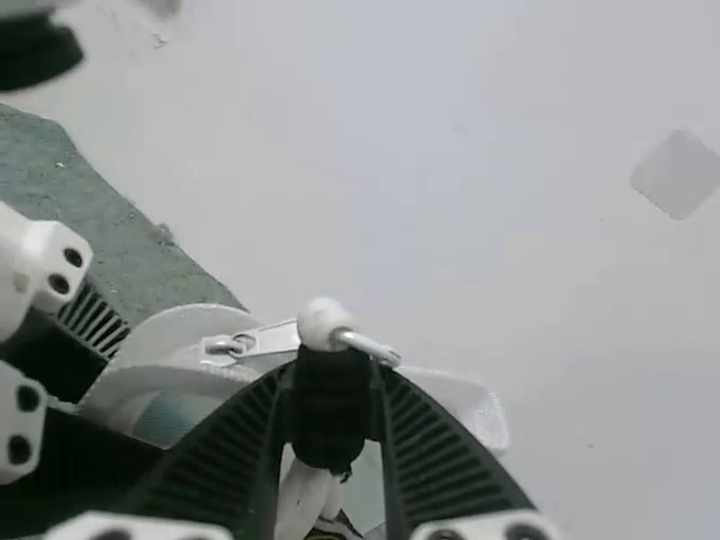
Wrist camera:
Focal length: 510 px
Input: Is it more than 80 centimetres from the camera to point 546,234?
A: No
B: Yes
Output: A
Input: Verify: point 266,52 has smaller depth from the camera than point 681,351.
A: No
B: Yes
Output: A
Input: What's the depth to point 381,95?
A: 100 centimetres
B: 48 centimetres
Output: B
Input: What's the camera depth reading for point 284,25?
A: 26 centimetres
B: 51 centimetres
C: 197 centimetres
D: 101 centimetres
Output: B
Input: Tell me the distance from the camera to point 635,360.
A: 26 centimetres
B: 41 centimetres
Output: B
Input: Depth of point 351,158 from the viewer?
A: 14 centimetres
B: 27 centimetres
C: 50 centimetres
D: 92 centimetres
Output: C
